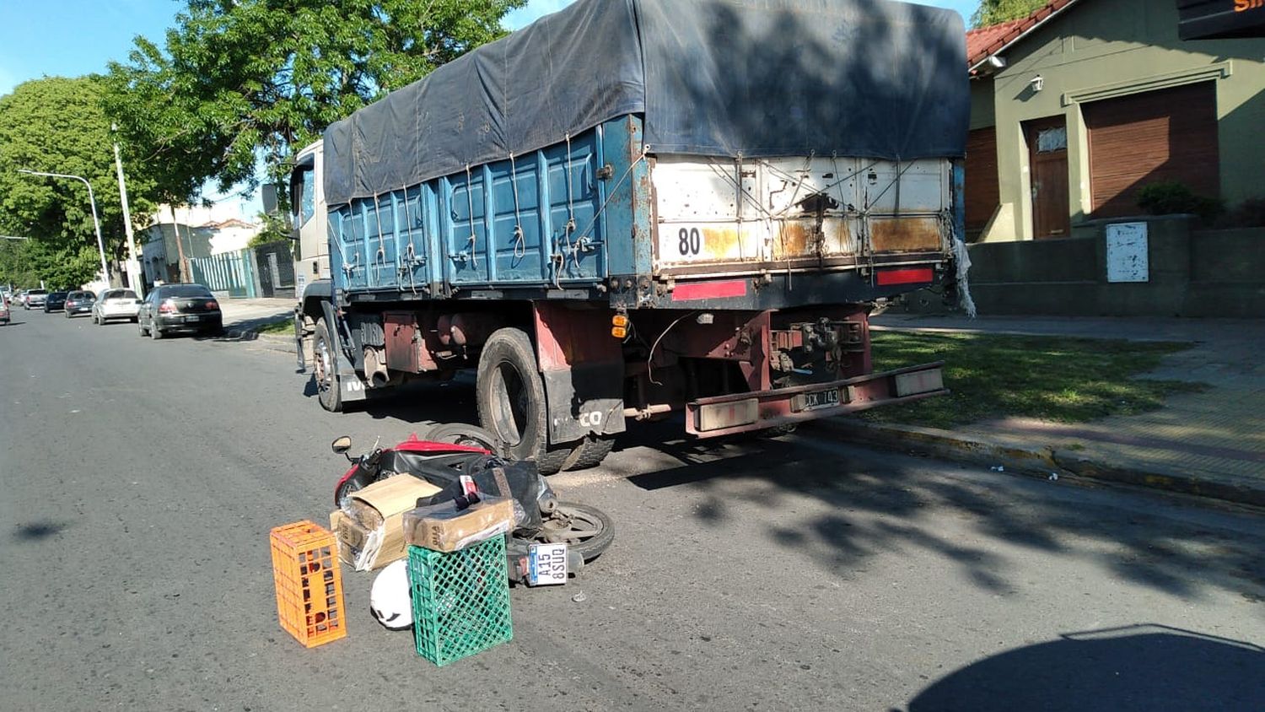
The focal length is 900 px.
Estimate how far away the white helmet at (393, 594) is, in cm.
428.5
